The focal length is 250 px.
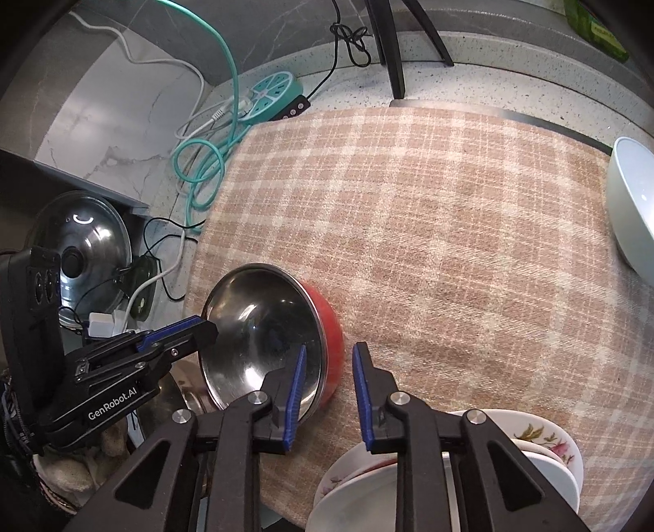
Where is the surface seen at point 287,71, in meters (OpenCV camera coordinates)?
(-0.065, -0.335, 0.290)

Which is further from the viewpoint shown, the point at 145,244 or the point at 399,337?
the point at 145,244

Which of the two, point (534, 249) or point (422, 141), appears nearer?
point (534, 249)

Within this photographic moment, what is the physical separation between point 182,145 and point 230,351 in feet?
0.982

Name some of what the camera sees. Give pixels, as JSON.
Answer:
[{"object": "white bowl", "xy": [633, 205]}]

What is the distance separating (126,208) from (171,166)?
19.3 cm

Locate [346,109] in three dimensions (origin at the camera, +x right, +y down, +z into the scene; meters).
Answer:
(0.019, -0.180, 0.215)

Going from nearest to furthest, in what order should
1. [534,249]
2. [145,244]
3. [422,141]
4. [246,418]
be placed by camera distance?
[246,418], [534,249], [422,141], [145,244]

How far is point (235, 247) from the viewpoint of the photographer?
246 millimetres

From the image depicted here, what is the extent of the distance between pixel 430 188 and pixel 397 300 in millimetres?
87

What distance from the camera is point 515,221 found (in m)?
0.134

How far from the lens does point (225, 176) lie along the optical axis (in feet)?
0.886

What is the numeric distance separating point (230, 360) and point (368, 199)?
163 millimetres

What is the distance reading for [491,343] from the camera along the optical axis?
0.131 m

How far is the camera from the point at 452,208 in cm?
15.7

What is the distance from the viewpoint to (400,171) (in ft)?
0.587

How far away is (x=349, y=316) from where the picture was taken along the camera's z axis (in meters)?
0.178

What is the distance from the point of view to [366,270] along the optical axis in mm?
178
